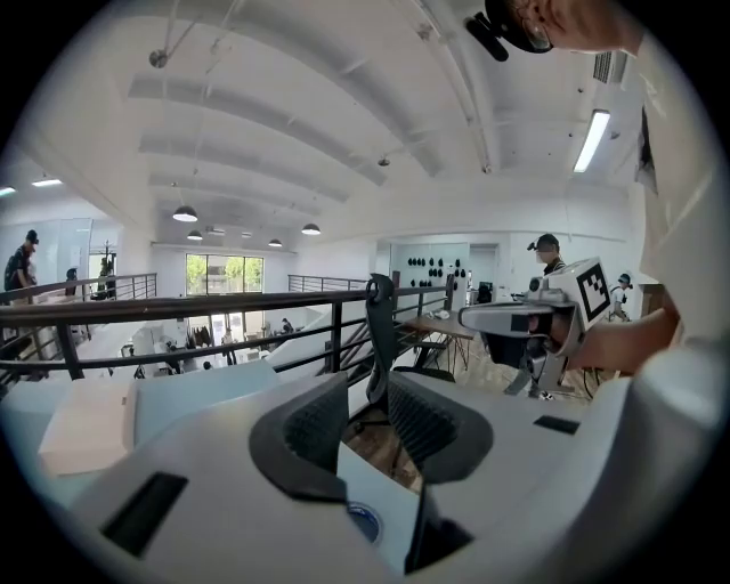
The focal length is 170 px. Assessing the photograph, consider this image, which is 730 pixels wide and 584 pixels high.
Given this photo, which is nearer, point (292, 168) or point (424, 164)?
point (424, 164)

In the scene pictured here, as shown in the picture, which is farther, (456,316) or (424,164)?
(424,164)

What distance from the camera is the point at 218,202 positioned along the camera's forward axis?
4.10 meters

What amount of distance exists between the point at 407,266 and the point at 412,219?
2258 millimetres

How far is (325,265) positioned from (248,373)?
546.2 centimetres

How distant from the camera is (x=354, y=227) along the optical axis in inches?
191.02

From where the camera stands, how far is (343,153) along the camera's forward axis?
3.06 meters

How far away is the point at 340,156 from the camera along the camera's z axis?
3055 mm

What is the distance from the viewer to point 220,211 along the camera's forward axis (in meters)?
4.45

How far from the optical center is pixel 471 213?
297.7 cm

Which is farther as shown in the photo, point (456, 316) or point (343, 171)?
point (343, 171)

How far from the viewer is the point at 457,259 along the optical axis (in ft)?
15.91

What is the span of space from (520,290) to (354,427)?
3524 mm

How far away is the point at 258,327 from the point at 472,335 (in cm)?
847.9

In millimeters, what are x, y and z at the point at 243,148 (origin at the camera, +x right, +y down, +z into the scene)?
(-2589, -3009, 2545)

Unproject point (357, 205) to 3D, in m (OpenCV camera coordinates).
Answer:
(-0.247, -2.508, 4.761)

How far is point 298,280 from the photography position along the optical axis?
20.123ft
